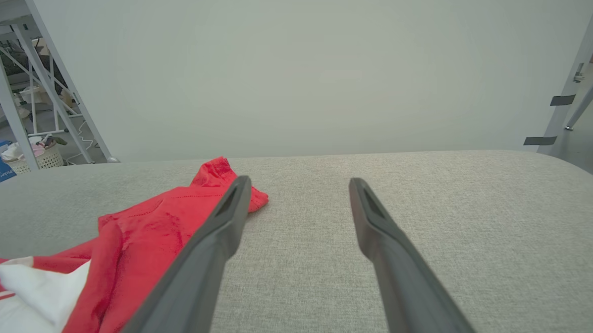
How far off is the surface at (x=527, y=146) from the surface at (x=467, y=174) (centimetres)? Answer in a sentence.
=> Between the surface at (x=467, y=174) and the surface at (x=527, y=146), the distance is 37.0 cm.
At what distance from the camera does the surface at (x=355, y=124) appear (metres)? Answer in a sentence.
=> Measured from the camera, the surface at (x=355, y=124) is 0.579 m away.
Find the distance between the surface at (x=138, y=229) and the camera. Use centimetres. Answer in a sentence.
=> The distance between the lens and the surface at (x=138, y=229) is 22.8 cm.
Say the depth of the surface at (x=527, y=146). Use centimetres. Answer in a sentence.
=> The depth of the surface at (x=527, y=146) is 55.0 cm.
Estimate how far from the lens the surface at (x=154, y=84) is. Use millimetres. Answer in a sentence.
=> The distance between the lens and the surface at (x=154, y=84) is 603 mm.
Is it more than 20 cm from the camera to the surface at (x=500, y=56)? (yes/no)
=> yes
